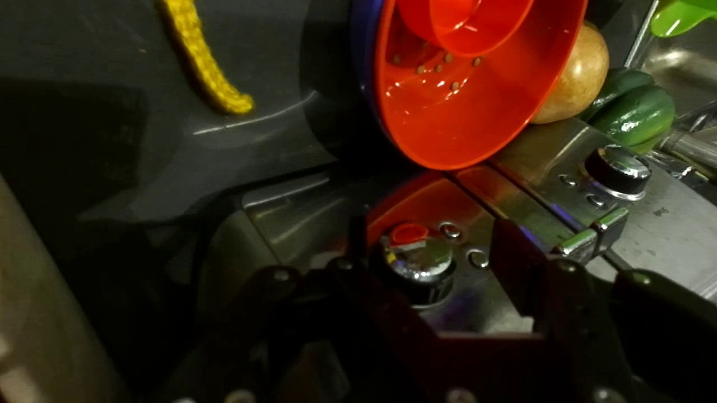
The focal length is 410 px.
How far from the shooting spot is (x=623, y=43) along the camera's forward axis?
14.52 inches

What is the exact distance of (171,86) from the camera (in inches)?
6.63

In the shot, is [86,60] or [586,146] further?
[586,146]

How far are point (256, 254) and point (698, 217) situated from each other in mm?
249

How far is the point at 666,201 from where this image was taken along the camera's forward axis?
243 mm

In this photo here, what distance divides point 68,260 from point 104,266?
1.5 centimetres

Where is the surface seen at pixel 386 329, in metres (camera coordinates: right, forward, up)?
(0.006, 0.089, -0.028)

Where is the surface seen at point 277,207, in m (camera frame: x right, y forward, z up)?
(-0.036, 0.182, -0.003)

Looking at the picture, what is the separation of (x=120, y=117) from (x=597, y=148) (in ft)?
0.902

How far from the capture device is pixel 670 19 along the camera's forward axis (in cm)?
22.8

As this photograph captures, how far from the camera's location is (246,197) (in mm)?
184

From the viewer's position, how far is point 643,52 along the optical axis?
40.0 centimetres

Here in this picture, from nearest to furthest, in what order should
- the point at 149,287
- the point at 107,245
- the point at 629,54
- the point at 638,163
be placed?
the point at 107,245, the point at 149,287, the point at 638,163, the point at 629,54

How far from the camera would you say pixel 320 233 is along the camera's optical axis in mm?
174

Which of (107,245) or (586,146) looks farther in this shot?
(586,146)

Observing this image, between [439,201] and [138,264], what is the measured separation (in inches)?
6.08

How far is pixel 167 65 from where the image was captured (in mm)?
163

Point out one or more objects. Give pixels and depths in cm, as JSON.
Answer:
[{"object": "knob", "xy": [419, 263], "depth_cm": 15.5}, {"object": "red bowl", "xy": [447, 122], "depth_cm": 23.9}]
